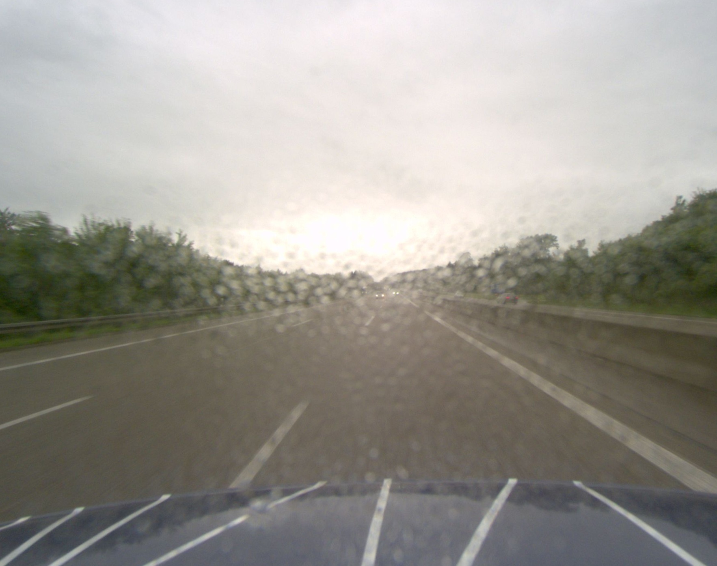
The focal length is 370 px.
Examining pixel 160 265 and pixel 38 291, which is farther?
pixel 160 265

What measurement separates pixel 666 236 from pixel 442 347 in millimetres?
42644

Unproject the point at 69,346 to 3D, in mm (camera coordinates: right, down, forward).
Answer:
(-9866, 2235, 13599)

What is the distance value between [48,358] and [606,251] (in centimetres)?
5724

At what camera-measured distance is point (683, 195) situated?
173 ft

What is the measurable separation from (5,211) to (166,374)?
74.3 metres

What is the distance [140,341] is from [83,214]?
569 inches

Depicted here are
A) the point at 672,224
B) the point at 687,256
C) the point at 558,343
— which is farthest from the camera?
the point at 672,224

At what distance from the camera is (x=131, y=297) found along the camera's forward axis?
23724 millimetres

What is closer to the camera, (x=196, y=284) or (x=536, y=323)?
(x=536, y=323)

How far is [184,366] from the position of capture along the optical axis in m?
9.12

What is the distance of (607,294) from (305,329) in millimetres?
45252

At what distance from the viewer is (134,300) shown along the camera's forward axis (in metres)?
23.8

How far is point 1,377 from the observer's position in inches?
342

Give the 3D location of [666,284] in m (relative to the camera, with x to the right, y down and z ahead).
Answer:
(33.29, 0.20, 37.03)

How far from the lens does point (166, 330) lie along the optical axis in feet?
59.7

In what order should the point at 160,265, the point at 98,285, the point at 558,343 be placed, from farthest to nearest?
the point at 160,265, the point at 98,285, the point at 558,343

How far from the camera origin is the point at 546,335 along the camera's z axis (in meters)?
10.5

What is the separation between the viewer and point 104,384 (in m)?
7.64

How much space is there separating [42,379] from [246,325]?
1170 cm

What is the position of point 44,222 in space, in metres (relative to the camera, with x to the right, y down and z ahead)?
(-14.71, -2.82, 18.94)

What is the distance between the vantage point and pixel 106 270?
962 inches

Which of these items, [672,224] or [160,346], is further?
[672,224]
